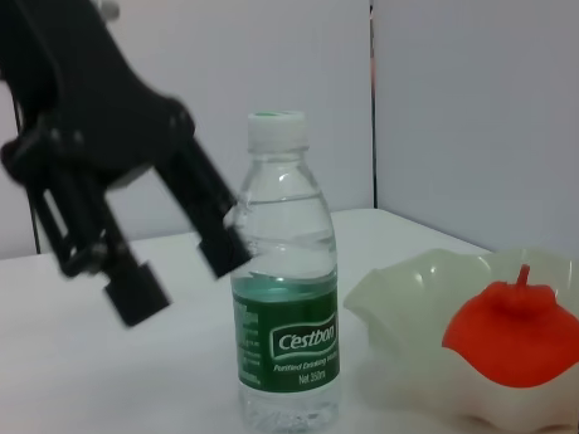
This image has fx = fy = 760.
[request] How far back from the lens is the spot at 573,408? Roughly is fine.
[reply] 39 centimeters.
[request] Which object lies further away from the lens, the spot at 374,239 or the spot at 269,141?
[reply] The spot at 374,239.
[request] How far does the spot at 168,86 lie from the point of view of this shot? Roughly is fine.
[reply] 83 centimeters.
[request] What distance is the spot at 451,82 from the camera at? Roughly is fine.
[reply] 77 centimeters.
[request] Which is the closer of the two, the spot at 125,89 or the spot at 170,418?
[reply] The spot at 125,89.
[request] What's the spatial distance between the spot at 125,89 and the spot at 573,408? Roughly is fine.
[reply] 27 centimeters.
[request] Determine the distance from the spot at 269,141 to the spot at 170,418. Roughly is fine.
[reply] 18 centimeters.
